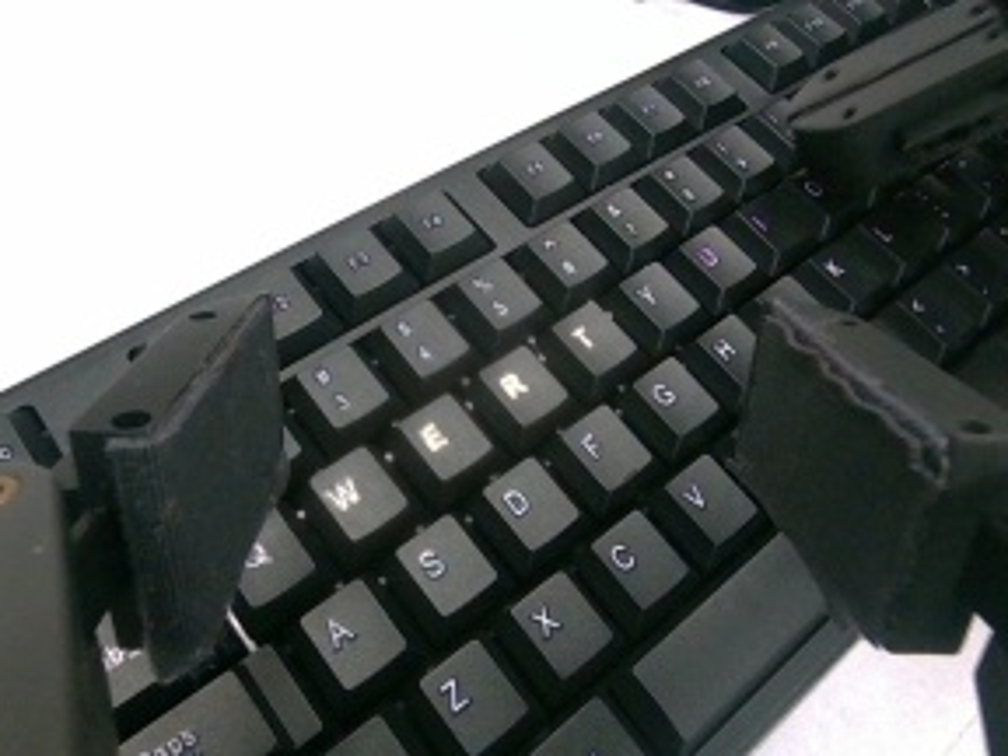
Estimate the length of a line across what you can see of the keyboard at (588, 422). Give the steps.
Physical size ≈ 13.1 cm
Edges: (458, 164), (752, 745)
Size in pixels = √((752 - 458)² + (745 - 164)²) = 651 px
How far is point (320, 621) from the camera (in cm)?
12.1
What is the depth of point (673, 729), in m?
0.12
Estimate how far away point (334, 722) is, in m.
0.12
